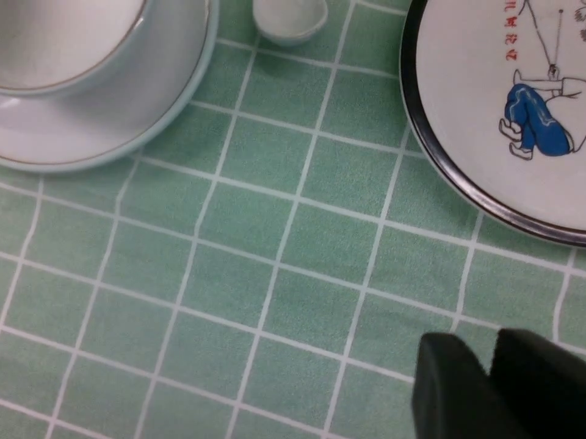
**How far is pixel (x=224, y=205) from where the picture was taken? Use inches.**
~12.3 in

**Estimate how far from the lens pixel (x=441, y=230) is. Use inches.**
~11.9 in

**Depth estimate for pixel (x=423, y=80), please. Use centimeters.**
~29.8 cm

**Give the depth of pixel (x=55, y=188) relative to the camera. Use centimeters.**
~32.2 cm

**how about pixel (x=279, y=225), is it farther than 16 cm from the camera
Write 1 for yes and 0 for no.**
1

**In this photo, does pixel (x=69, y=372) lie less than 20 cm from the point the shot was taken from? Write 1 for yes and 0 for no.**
0

